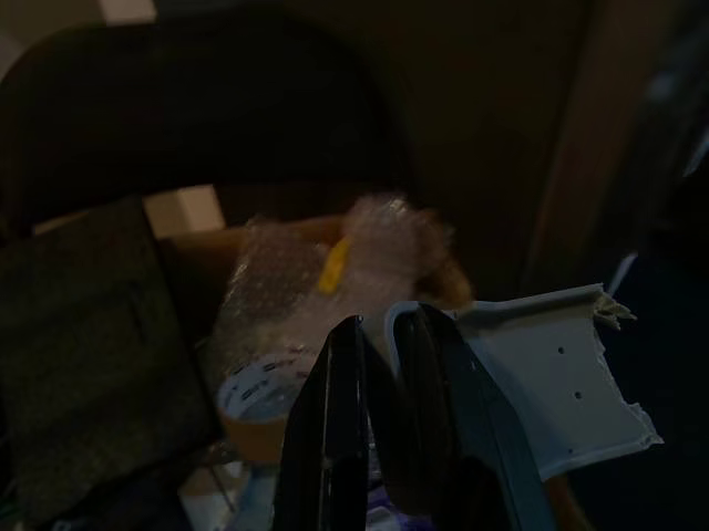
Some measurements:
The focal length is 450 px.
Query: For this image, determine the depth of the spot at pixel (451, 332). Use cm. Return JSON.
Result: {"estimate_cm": 9.0}
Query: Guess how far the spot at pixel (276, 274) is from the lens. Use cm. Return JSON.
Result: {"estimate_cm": 37.7}
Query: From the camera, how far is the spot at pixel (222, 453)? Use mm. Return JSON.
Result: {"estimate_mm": 296}
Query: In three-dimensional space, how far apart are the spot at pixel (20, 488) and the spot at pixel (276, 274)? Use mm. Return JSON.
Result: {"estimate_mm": 217}
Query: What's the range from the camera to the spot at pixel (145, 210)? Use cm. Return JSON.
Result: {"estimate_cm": 39.7}
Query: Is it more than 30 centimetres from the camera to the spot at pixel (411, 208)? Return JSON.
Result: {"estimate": true}
